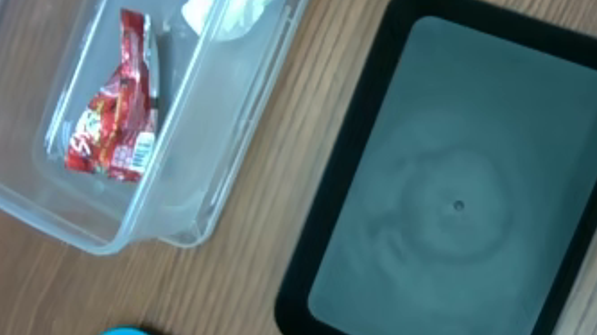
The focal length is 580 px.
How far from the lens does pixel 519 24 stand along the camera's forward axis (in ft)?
1.332

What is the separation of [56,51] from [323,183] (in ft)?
0.843

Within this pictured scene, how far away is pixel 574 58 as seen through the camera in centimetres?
38.9

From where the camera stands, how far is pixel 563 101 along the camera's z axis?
0.391 metres

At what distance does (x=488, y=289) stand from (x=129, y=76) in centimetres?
32.2

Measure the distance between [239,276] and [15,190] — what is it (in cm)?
17.3

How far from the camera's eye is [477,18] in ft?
1.370

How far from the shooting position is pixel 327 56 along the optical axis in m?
0.465

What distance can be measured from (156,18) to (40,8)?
8.4cm

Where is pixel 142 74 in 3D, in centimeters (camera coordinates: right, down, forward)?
(-12.0, -7.3, 49.3)

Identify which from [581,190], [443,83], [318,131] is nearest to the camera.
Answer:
[581,190]

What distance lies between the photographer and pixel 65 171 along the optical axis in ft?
1.797

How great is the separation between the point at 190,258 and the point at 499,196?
0.848 ft

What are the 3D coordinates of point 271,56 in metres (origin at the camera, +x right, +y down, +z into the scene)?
(-0.019, -0.087, 0.478)

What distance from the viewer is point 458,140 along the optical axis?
41.8 centimetres

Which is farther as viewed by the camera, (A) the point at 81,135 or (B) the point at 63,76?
(B) the point at 63,76

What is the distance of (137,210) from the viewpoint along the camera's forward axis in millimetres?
400

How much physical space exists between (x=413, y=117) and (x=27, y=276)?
0.380 m

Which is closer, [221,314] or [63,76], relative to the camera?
[221,314]

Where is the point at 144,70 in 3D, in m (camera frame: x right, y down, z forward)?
(-0.119, -0.076, 0.495)

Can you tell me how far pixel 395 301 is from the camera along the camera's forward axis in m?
0.429

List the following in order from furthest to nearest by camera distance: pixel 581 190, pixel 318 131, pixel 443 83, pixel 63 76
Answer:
pixel 63 76
pixel 318 131
pixel 443 83
pixel 581 190

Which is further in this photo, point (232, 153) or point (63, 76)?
point (63, 76)
